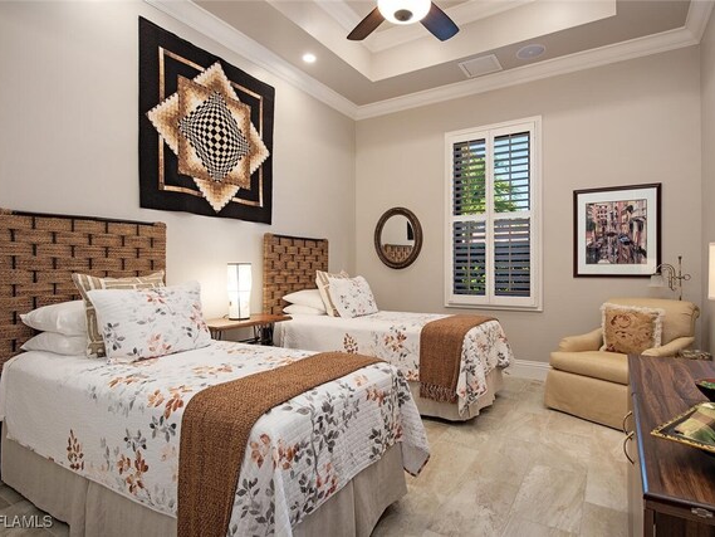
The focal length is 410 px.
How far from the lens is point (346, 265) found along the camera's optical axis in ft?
17.0

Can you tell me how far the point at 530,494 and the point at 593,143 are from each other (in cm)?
325

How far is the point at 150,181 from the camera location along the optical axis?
9.83 ft

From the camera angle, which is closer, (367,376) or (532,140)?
(367,376)

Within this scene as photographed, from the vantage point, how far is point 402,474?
2005 millimetres

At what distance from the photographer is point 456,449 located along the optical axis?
2.66 m

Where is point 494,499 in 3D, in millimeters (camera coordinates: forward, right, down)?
(2070, 692, 1166)

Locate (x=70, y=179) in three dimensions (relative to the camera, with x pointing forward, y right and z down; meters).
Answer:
(2.59, -1.76, -0.55)

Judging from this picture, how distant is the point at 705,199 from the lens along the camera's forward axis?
3.30m

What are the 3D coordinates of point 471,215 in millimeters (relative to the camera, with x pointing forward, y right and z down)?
(4535, 1264, -582)

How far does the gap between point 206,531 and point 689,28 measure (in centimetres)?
475

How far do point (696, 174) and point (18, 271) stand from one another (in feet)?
16.2

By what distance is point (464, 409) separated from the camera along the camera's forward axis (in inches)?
118

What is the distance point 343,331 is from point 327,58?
103 inches

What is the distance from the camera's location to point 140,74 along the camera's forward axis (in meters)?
2.94

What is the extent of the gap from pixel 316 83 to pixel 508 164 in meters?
2.25

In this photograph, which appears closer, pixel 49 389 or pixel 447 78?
pixel 49 389

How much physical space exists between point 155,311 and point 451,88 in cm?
389

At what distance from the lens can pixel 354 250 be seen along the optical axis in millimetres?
5339

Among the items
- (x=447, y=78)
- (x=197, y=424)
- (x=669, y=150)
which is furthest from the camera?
(x=447, y=78)

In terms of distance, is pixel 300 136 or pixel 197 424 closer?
pixel 197 424

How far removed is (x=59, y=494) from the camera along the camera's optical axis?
1.88m

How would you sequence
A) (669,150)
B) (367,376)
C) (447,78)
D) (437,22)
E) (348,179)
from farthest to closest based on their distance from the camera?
(348,179) > (447,78) > (669,150) > (437,22) > (367,376)
